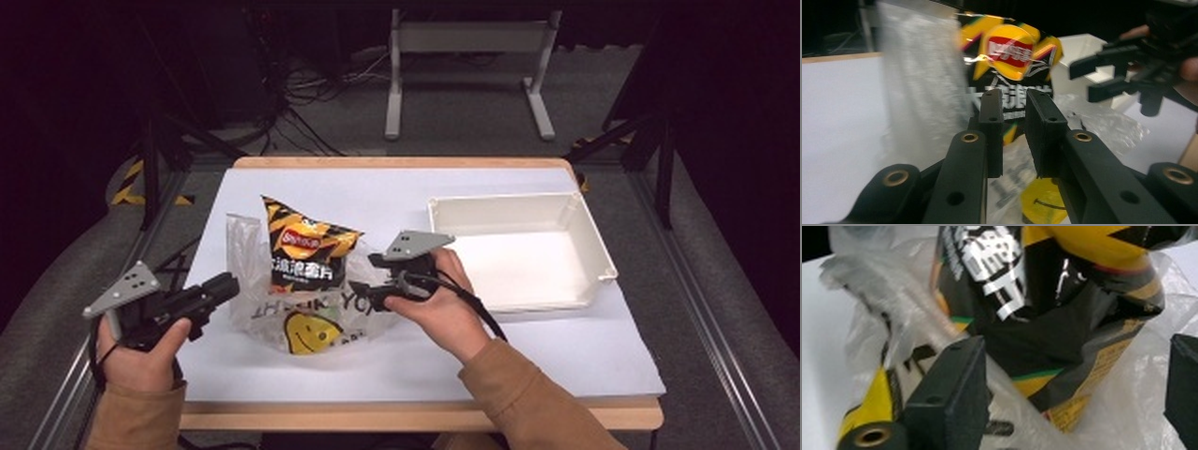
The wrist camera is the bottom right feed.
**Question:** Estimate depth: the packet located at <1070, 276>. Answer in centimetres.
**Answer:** approximately 13.1 centimetres

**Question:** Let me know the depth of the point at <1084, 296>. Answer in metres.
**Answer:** approximately 0.132 metres

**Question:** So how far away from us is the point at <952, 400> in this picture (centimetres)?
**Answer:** approximately 7.3 centimetres

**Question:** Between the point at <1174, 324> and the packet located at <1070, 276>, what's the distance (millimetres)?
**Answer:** approximately 162 millimetres

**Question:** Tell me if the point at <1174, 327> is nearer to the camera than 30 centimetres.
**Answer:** yes

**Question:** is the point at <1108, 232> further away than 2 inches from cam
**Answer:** yes

